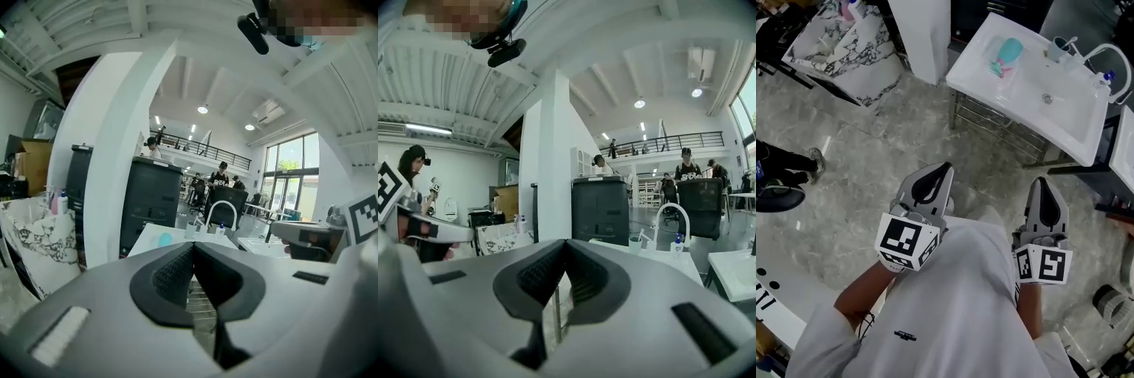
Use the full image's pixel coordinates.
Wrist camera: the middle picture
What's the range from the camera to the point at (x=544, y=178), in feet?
3.2 feet.
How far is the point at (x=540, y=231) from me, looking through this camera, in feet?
3.3 feet.
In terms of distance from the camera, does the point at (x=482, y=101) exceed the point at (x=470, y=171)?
Nope.
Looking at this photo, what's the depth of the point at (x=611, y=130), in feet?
17.5 feet.
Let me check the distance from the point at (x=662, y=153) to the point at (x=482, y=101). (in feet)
21.0 feet.
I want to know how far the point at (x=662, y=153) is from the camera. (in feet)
13.1 feet.
